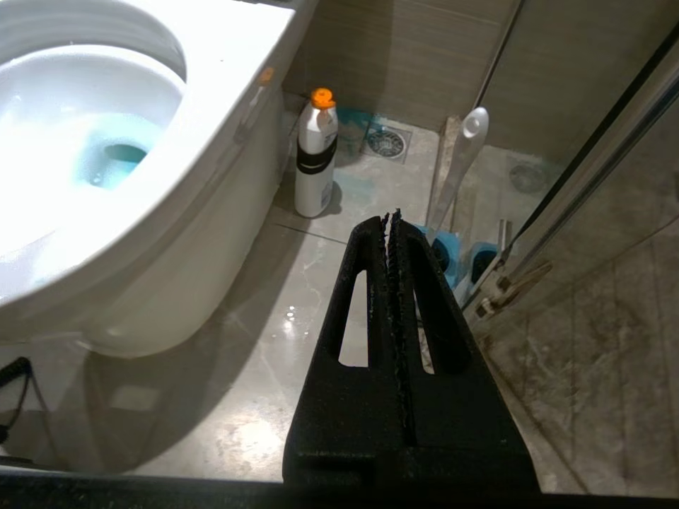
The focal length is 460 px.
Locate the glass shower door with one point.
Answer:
(627,126)

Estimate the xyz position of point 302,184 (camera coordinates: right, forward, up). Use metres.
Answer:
(-0.066, 0.807, 0.126)

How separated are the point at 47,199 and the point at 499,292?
551 millimetres

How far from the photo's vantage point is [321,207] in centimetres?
87.2

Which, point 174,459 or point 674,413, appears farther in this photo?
point 674,413

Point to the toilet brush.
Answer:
(459, 158)

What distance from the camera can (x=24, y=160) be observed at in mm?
561

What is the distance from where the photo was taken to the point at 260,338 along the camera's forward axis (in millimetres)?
759

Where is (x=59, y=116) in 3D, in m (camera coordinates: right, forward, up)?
(-0.366, 0.588, 0.180)

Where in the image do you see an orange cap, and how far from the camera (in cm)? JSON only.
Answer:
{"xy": [322, 98], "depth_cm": 67.8}

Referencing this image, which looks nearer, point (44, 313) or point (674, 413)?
point (44, 313)

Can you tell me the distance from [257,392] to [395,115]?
68.2 cm

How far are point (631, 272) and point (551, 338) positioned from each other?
24.7cm

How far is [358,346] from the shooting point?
761 millimetres

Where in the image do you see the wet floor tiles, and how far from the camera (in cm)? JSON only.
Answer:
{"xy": [252, 396], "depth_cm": 71.2}

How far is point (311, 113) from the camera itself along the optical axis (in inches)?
27.28

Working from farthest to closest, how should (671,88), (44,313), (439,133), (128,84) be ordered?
(439,133)
(128,84)
(44,313)
(671,88)

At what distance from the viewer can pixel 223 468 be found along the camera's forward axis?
66.0 centimetres

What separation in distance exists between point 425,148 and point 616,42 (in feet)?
1.310

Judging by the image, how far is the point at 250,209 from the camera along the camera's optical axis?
0.768 metres

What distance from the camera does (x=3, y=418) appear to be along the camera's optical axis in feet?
2.139
